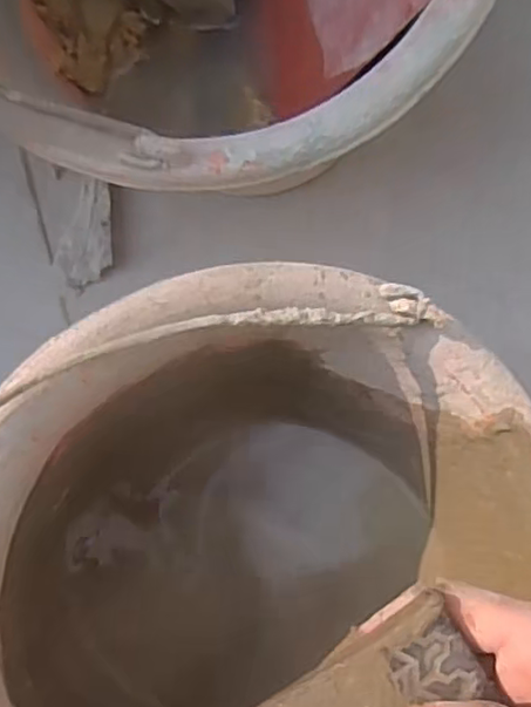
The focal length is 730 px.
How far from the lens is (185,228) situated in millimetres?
456

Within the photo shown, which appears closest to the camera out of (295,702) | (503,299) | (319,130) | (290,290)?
(295,702)

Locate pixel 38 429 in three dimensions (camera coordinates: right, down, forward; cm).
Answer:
(-6.9, 2.4, 22.5)

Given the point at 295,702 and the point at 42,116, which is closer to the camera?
the point at 295,702

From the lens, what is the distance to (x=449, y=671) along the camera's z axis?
21.8 cm

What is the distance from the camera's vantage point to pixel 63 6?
0.408m

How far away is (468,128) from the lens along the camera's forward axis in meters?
0.455

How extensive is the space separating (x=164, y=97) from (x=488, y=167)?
0.191 m

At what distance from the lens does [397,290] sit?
0.275m

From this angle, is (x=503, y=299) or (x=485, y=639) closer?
(x=485, y=639)

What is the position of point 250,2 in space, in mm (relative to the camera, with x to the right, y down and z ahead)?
(-7, -187, 427)

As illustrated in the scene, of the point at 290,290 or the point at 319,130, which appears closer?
the point at 290,290

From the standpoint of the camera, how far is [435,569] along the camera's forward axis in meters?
0.345

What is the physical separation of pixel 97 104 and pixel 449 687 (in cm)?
35.1

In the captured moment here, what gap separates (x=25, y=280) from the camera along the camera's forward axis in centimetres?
48.0

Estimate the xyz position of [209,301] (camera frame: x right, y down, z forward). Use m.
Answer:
(-0.018, -0.016, 0.252)

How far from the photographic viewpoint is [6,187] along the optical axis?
49.1 cm

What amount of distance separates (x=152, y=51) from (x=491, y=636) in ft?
1.172

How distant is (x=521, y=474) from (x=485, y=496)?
0.024 m

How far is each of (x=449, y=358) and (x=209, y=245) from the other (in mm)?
209

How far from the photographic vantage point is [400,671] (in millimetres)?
215

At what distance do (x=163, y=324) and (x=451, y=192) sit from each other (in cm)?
26.9

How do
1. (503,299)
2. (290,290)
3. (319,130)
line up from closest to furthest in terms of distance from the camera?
(290,290) → (319,130) → (503,299)
